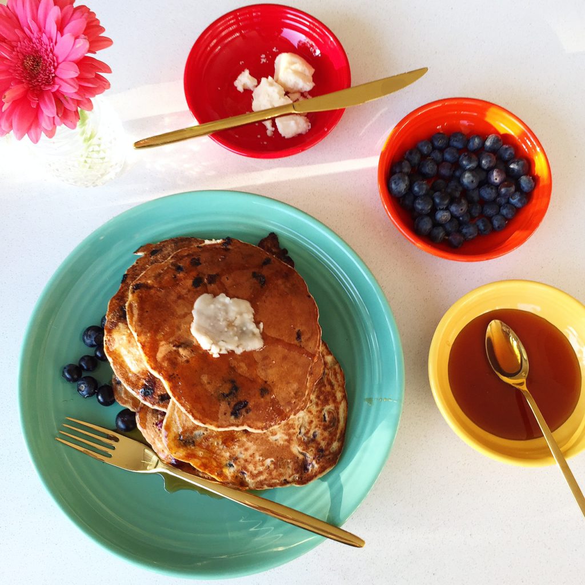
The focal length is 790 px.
Let me know the length of the gold butter knife.
A) 204 millimeters
B) 104 millimeters
=> A
Would you mind estimating how wide the bowl of blueberries at x=464, y=179 is?
A) 217 millimeters
B) 67 millimeters
C) 120 millimeters
D) 37 millimeters
=> C
What's the overall length of the gold fork?
A) 215 millimeters
B) 307 millimeters
=> A
Width of the teal plate please.
A) 142 millimeters
B) 77 millimeters
C) 263 millimeters
=> C
